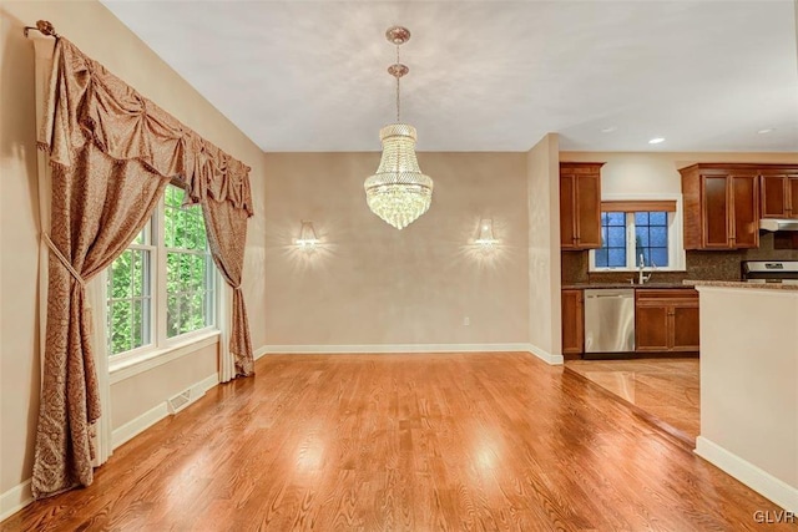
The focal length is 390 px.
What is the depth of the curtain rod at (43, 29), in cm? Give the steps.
Endpoints: (23, 33), (57, 34)
True size ≈ 17.6 cm
Apparent size = √((57 - 23)² + (34 - 33)²) = 34 px
Depth = focal length × true size / apparent size = 390 × 17.6 / 34 = 201.9 cm
